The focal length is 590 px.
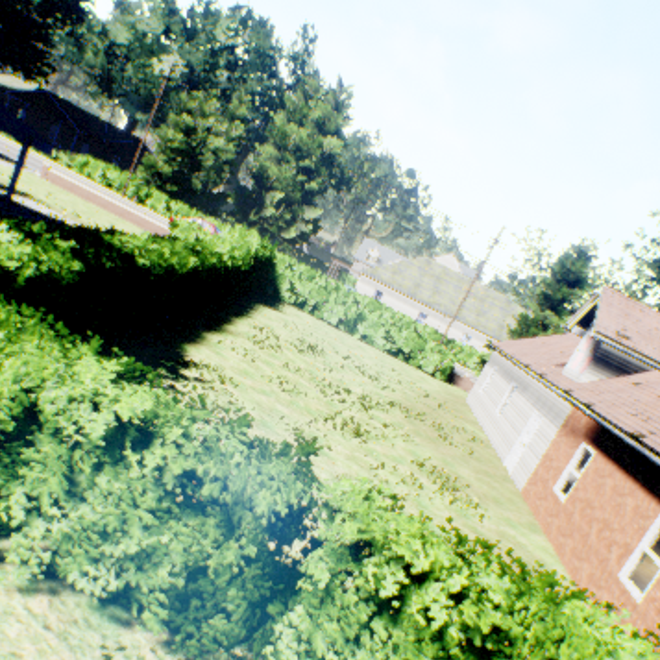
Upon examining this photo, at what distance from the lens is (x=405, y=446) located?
1755cm

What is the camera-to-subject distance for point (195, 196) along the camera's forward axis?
76.3 metres

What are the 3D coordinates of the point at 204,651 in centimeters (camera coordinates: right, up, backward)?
(-131, -334, -576)

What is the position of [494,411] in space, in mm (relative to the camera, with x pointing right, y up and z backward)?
(7326, -3756, -26531)

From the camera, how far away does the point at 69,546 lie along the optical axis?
5.40 meters

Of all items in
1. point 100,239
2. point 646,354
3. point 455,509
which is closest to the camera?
point 100,239

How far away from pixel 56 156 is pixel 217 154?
2365 centimetres

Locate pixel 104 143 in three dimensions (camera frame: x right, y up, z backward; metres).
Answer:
(-26.66, 21.54, -71.47)

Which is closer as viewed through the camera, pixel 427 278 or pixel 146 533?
pixel 146 533

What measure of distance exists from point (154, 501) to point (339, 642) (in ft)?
7.03

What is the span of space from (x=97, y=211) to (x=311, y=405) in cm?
2548

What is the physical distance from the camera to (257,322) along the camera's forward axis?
25.9m

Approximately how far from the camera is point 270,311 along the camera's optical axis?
30.9 meters

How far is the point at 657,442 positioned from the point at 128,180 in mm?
50449

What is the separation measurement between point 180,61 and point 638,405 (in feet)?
252

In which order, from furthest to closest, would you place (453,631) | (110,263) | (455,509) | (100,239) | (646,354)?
1. (646,354)
2. (455,509)
3. (100,239)
4. (110,263)
5. (453,631)

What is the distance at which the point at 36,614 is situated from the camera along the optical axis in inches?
206

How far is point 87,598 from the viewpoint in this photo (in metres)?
5.73

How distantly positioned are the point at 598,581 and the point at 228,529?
10.1 meters

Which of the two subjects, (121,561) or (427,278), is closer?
(121,561)

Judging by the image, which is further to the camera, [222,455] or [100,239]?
[100,239]

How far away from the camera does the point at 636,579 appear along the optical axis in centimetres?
1554

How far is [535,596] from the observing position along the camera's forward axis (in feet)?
19.4
